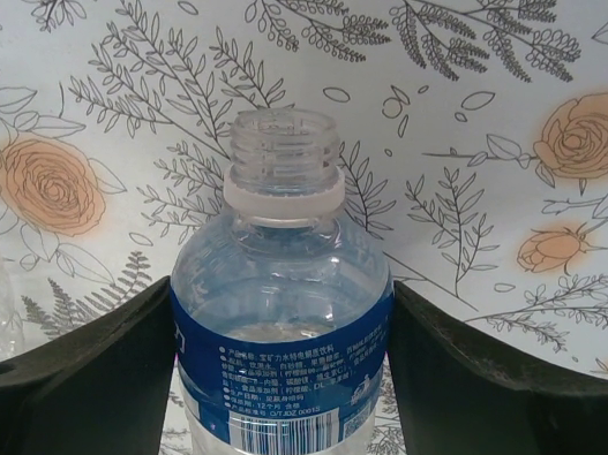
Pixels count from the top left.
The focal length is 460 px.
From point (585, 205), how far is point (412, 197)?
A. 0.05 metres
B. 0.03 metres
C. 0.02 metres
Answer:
A
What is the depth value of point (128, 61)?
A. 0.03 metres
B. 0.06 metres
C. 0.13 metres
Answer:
C
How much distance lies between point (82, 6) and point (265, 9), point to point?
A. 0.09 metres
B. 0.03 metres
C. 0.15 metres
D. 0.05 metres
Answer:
D
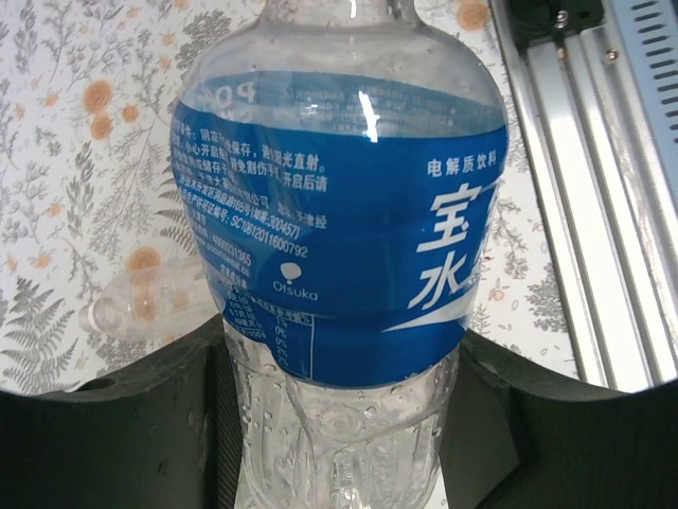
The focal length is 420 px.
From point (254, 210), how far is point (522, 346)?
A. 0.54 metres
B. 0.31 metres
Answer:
B
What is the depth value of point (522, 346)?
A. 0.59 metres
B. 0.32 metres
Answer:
B
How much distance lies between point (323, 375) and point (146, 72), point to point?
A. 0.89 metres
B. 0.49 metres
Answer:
B
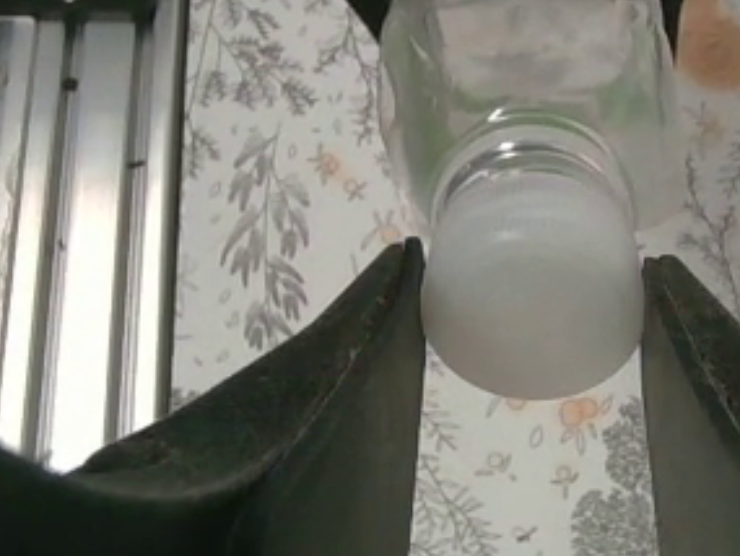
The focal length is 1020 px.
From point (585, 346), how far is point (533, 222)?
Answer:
0.02 metres
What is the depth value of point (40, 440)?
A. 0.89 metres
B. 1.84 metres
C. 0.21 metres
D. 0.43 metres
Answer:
D
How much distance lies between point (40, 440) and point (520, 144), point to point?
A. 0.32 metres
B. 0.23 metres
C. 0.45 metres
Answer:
A
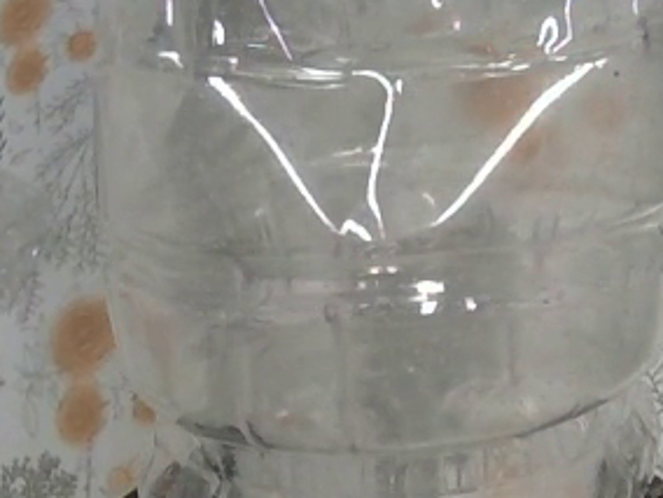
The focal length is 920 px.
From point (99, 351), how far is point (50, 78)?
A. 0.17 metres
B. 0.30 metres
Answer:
A
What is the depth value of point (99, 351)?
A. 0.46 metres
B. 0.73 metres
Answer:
A
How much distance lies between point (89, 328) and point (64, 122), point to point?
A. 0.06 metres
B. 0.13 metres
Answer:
B
